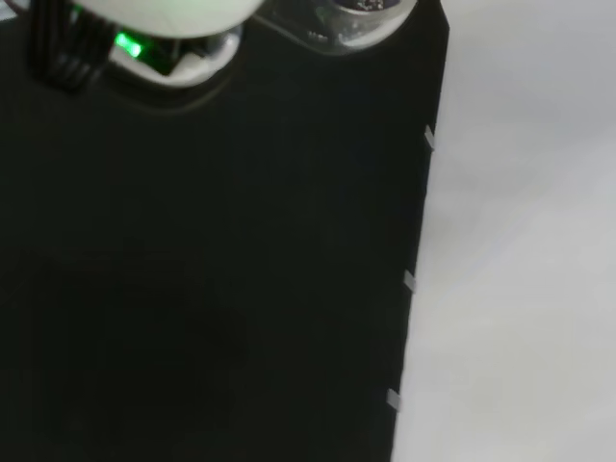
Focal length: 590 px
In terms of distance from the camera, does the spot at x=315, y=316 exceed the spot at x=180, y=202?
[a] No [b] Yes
[b] Yes
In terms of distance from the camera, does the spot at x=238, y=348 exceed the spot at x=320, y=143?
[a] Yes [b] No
[b] No
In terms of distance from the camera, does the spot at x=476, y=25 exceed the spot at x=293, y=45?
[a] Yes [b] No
[a] Yes
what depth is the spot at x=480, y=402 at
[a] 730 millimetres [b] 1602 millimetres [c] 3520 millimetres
[a] 730 millimetres
